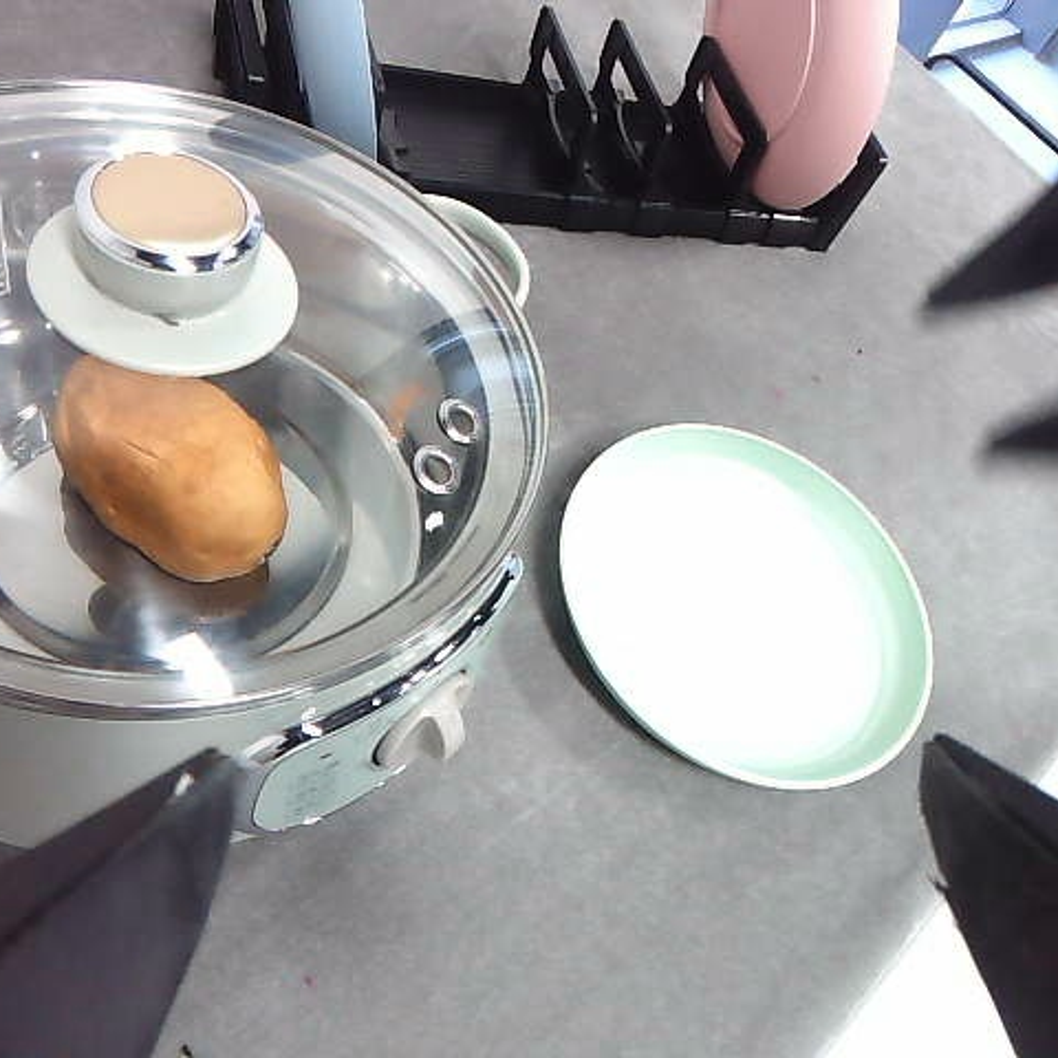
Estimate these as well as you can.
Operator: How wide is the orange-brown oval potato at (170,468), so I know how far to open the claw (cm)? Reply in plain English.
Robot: The orange-brown oval potato at (170,468): about 8.8 cm.
